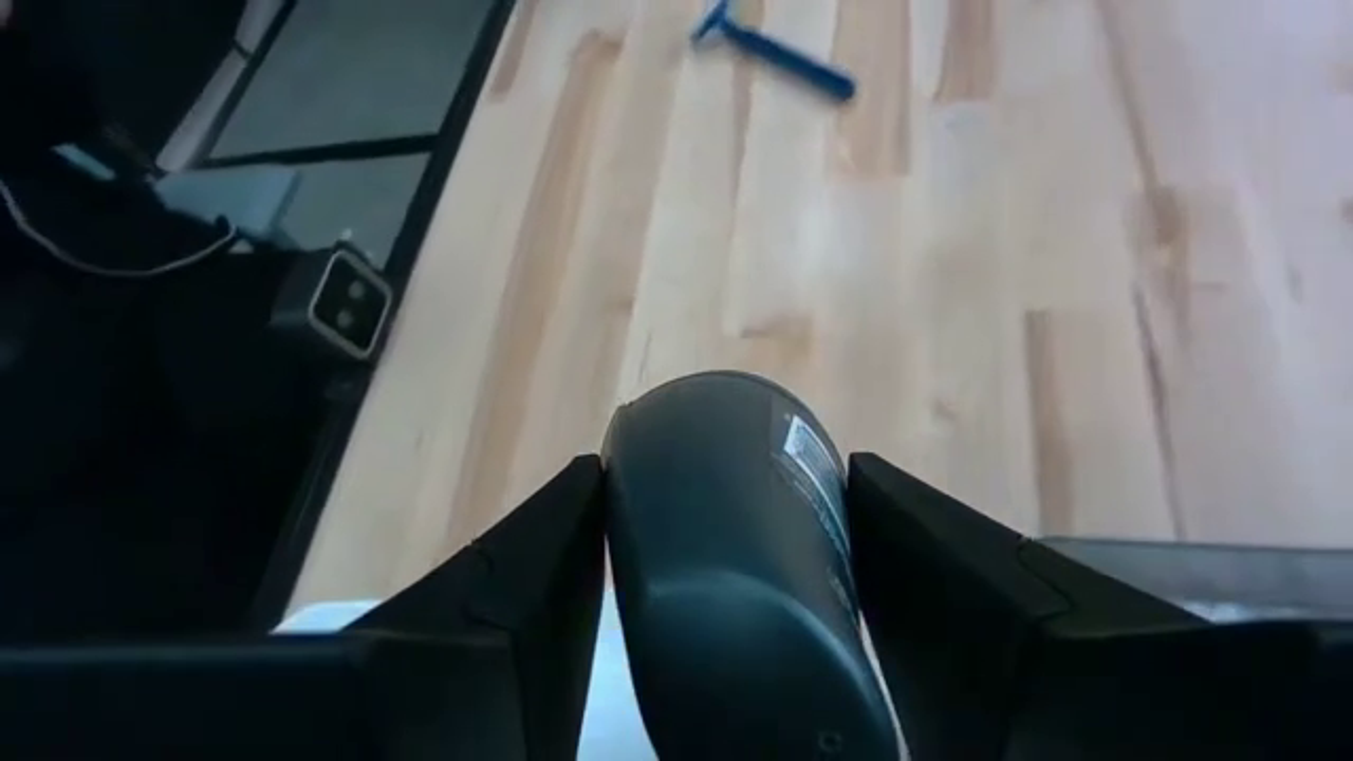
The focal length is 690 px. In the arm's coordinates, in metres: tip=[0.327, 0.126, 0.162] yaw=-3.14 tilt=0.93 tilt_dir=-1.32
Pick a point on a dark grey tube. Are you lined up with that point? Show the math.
Dark grey tube: pixel (730, 552)
Spot straight below the gripper: (739, 493)
Error right in the picture ≈ 0.006 m
Error up in the picture ≈ -0.018 m
Picture right, in the arm's axes = (cos(yaw), sin(yaw)) = (cos(-3.14), sin(-3.14)) = (-1.000, -0.002)
Picture up, in the arm's axes = (-sin(yaw), cos(yaw)) = (0.002, -1.000)
Move = error right × picture right + error up × picture up = 0.006 × (-1.000, -0.002) + (-0.018) × (0.002, -1.000) = (-0.006, 0.018) m
New position = tip + move = (0.327, 0.126) + (-0.006, 0.018) = (0.321, 0.144) m
Length of the move = √((-0.006)² + 0.018²) = 0.019 m
Lined up (within 0.02 m)? 0.019 < 0.02, so yes
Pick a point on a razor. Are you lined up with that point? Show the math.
Razor: pixel (772, 53)
Spot straight below the gripper: (739, 493)
Error right in the picture ≈ 0.000 m
Error up in the picture ≈ 0.325 m
Picture right, in the arm's axes = (cos(yaw), sin(yaw)) = (cos(-3.14), sin(-3.14)) = (-1.000, -0.002)
Picture up, in the arm's axes = (-sin(yaw), cos(yaw)) = (0.002, -1.000)
Move = error right × picture right + error up × picture up = 0.000 × (-1.000, -0.002) + 0.325 × (0.002, -1.000) = (0.001, -0.325) m
New position = tip + move = (0.327, 0.126) + (0.001, -0.325) = (0.328, -0.199) m
Length of the move = √(0.001² + (-0.325)²) = 0.325 m
Lined up (within 0.02 m)? 0.325 ≥ 0.02, so no
